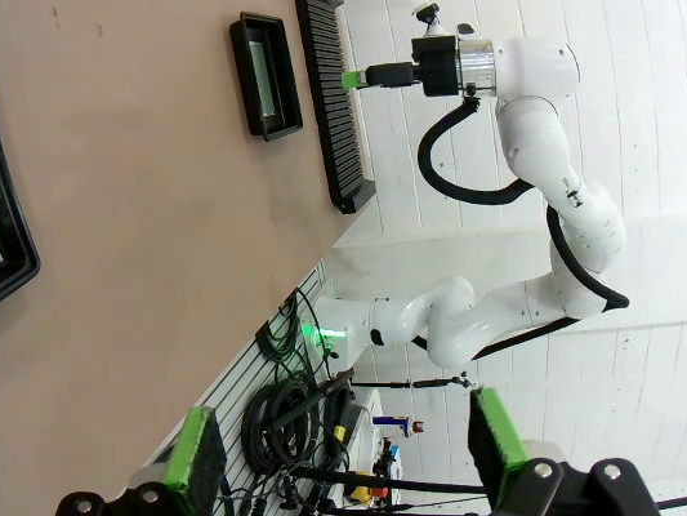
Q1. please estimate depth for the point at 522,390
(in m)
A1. ~2.300 metres.

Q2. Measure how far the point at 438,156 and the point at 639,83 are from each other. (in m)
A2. ~1.001 metres.

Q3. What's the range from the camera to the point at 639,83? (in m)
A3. ~1.656 metres.

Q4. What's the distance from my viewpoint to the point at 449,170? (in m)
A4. ~2.050 metres.

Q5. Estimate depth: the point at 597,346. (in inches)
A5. ~82.2 inches.

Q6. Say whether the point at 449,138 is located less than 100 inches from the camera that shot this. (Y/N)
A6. Y.

